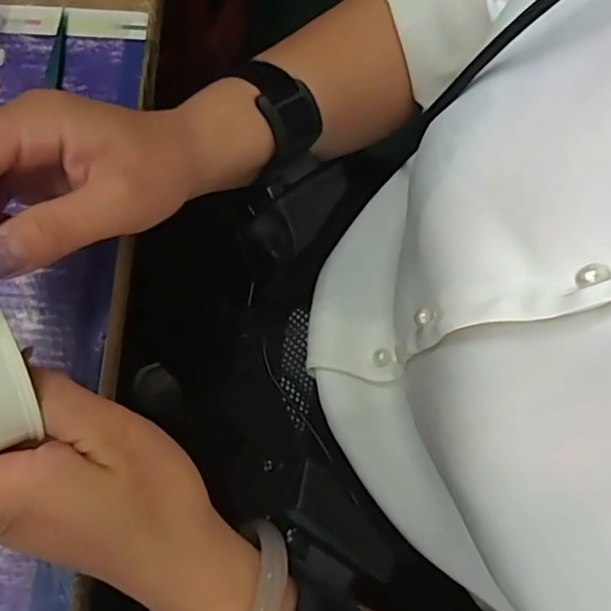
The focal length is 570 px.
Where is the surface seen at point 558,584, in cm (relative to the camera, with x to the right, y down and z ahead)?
(7.7, 9.0, 21.1)

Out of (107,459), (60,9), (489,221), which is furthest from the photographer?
(60,9)

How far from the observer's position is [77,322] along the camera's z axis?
0.944 feet

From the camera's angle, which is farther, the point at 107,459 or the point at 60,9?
the point at 60,9

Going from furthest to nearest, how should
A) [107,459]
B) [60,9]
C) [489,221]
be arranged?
[60,9] → [489,221] → [107,459]

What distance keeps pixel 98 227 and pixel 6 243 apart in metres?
0.034

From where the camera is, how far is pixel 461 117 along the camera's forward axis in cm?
25.4

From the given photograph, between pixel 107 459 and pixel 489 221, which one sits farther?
pixel 489 221

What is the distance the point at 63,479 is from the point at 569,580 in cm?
16.8

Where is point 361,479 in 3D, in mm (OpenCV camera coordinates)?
(25, 95, 331)

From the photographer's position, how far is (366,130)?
362mm

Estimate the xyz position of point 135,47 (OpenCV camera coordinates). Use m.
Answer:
(-0.110, -0.164, 0.342)

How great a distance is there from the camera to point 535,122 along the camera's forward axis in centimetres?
23.0

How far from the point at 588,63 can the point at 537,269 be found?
0.073m

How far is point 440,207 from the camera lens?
253mm

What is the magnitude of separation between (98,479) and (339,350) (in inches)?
6.88

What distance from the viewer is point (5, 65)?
0.323 metres

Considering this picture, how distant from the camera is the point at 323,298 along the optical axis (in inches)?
13.83

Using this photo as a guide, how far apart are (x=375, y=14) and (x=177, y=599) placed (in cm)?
32.1

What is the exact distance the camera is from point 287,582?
0.236 metres

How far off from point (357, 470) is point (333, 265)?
0.119 meters

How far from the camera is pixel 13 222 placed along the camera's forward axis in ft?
0.617
